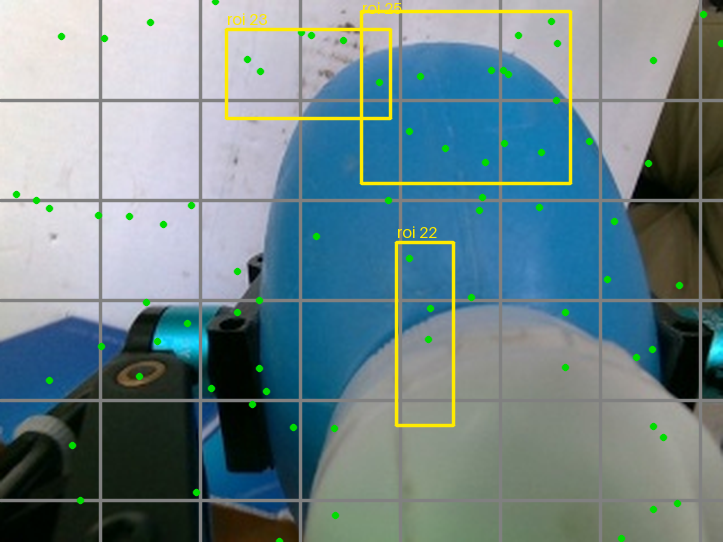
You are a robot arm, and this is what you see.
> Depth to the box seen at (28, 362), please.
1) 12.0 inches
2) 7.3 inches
1)
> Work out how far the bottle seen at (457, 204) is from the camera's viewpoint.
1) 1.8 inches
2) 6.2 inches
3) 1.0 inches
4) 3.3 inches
4)
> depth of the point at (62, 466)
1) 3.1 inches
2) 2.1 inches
1)
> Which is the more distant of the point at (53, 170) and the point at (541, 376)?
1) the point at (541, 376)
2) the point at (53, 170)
2)
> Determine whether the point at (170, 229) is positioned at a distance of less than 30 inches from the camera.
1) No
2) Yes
2)
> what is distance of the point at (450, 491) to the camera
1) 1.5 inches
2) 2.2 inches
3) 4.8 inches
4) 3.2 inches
2)
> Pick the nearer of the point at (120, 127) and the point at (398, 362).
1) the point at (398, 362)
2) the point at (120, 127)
1)
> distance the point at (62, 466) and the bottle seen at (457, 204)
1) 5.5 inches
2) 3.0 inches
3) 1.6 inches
2)
